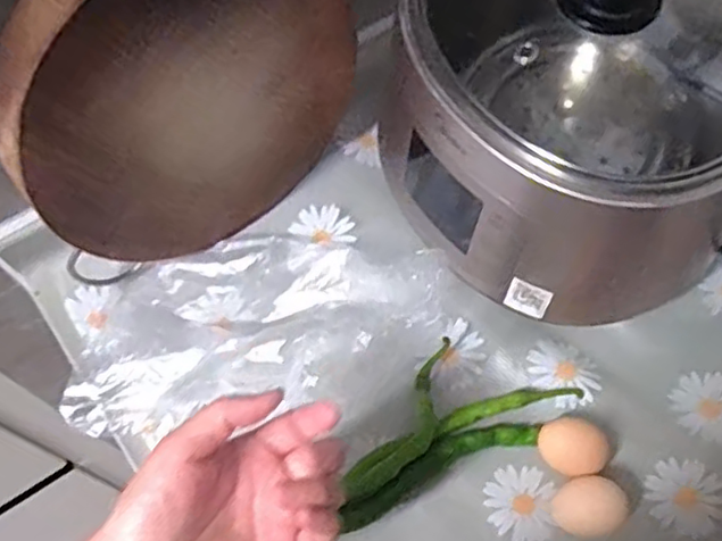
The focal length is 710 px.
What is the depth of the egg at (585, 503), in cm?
52.6
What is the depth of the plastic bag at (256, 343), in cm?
55.1
